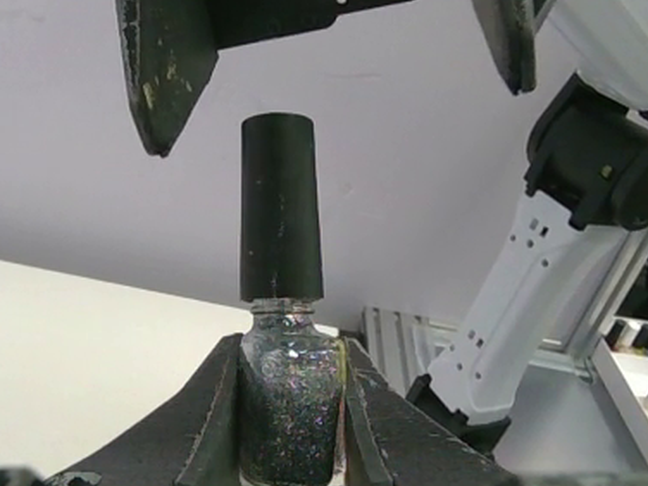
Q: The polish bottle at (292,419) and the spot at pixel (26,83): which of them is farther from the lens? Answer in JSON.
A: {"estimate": "spot at pixel (26,83)"}
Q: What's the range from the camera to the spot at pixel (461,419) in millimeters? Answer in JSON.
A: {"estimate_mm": 559}
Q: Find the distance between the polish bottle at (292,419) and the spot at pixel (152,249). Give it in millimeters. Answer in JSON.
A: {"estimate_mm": 789}
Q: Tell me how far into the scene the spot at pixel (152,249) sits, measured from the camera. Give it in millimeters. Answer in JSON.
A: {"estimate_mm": 881}
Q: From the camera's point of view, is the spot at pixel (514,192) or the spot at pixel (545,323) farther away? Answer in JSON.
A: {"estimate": "spot at pixel (514,192)"}
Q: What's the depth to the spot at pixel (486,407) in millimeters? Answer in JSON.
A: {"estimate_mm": 557}
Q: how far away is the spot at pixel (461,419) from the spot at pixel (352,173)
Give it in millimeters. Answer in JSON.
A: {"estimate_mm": 359}
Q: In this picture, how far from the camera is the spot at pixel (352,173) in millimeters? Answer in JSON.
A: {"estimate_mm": 823}
